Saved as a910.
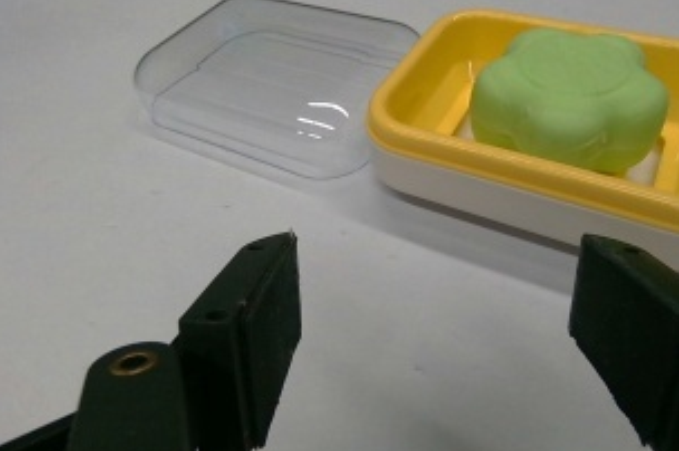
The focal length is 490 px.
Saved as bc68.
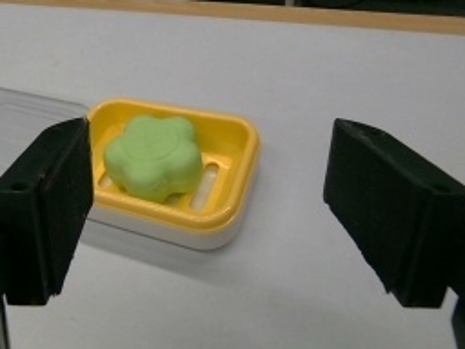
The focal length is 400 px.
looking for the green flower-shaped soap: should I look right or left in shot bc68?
Left
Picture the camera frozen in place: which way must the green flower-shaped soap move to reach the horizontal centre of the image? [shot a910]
Left
